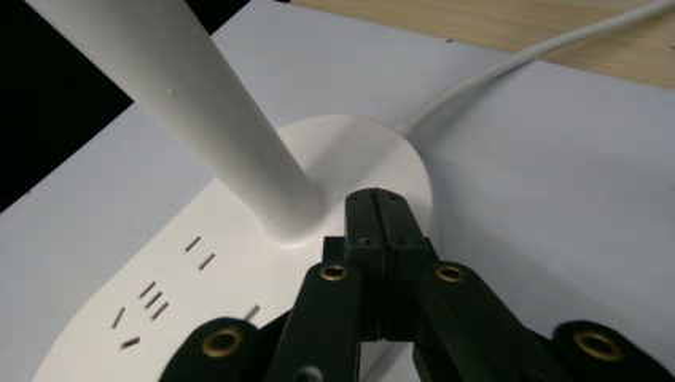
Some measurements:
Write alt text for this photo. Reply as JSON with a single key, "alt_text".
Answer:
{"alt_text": "A black robot gripper in front of a white base with socket slots, a thick white post and a white cable"}
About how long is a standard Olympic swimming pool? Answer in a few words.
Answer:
50 metres
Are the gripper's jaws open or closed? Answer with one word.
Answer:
Closed
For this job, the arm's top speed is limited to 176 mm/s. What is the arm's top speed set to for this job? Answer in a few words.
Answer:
176 mm/s
How far back from the lens is the lamp stem at (239,136)? Answer in inches.
Answer:
3.6 inches
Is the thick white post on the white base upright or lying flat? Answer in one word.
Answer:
Upright
